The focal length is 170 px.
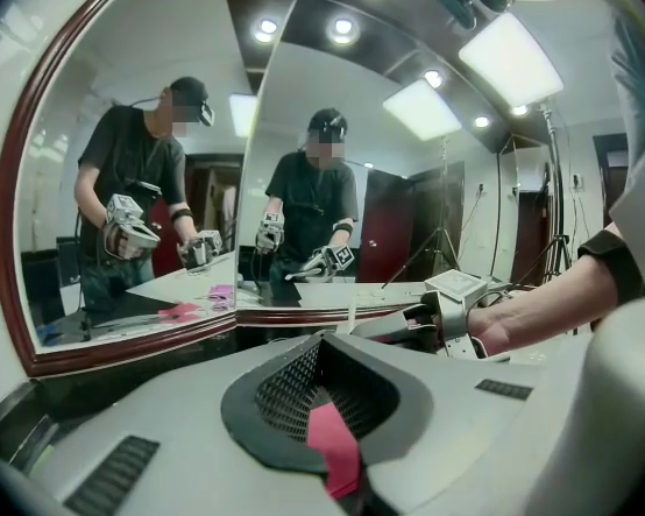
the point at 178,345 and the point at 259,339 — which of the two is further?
the point at 259,339

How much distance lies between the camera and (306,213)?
969 mm

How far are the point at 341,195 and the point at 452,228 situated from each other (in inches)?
51.75

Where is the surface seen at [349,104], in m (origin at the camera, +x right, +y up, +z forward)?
(0.225, 1.227, 1.101)

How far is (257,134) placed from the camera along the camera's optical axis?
1.482 meters

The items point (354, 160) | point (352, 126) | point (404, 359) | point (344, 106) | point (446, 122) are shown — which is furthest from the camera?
point (354, 160)

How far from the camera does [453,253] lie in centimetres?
83.2

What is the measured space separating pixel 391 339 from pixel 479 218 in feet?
5.683

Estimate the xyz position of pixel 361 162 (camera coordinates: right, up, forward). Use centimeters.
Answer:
(47.4, 114.5, 190.6)

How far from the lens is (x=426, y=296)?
209 mm

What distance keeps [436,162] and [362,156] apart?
3.050ft

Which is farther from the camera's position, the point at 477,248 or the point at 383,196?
the point at 383,196

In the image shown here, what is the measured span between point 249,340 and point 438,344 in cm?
36.1

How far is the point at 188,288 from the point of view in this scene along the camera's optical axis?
696 mm

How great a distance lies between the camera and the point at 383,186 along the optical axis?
191.6cm

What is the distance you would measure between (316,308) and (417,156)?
7.222 feet

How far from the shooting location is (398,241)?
6.853 feet

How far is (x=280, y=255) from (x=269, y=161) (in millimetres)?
1147

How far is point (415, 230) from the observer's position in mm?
2156

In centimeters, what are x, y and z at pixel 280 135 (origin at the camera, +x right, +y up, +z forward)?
(-44.4, 127.3, 155.5)

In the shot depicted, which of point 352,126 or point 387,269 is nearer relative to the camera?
point 352,126

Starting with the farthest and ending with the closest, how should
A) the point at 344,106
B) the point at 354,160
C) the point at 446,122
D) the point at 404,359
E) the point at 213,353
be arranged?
the point at 354,160, the point at 344,106, the point at 446,122, the point at 213,353, the point at 404,359

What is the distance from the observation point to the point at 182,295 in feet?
2.011
